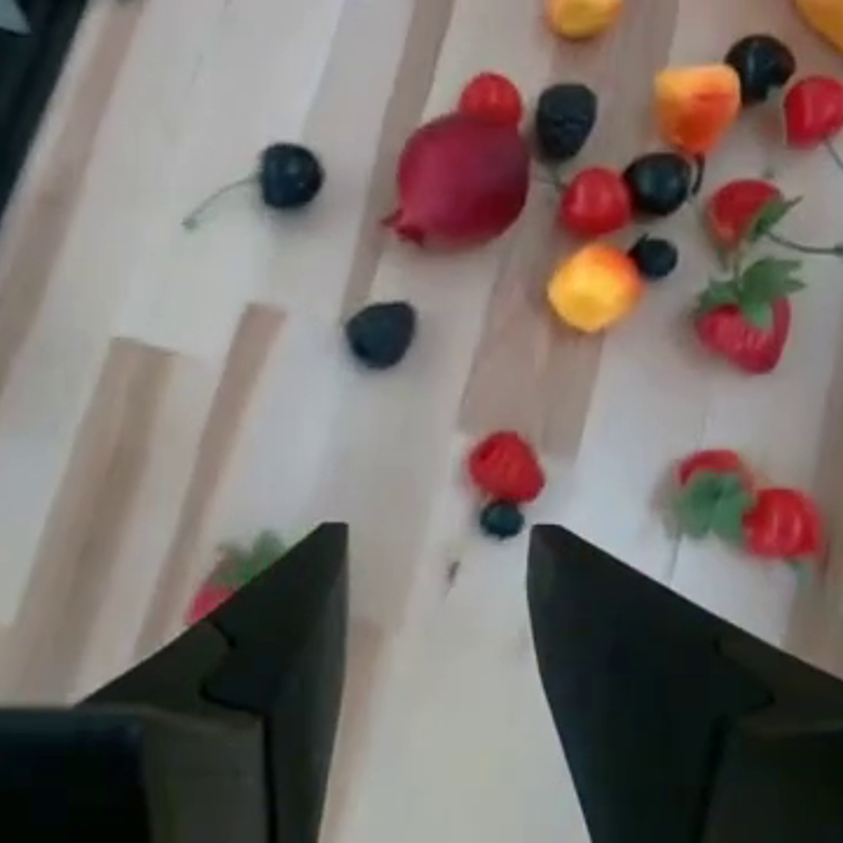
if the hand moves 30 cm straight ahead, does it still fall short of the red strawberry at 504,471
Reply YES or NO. NO
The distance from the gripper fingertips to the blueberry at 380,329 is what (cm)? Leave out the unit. 16.4
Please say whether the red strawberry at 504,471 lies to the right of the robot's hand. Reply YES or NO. YES
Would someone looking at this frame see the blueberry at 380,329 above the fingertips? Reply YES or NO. YES
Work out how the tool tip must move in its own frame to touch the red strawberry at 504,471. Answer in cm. 3.4 right; 5.1 down; 14.2 forward
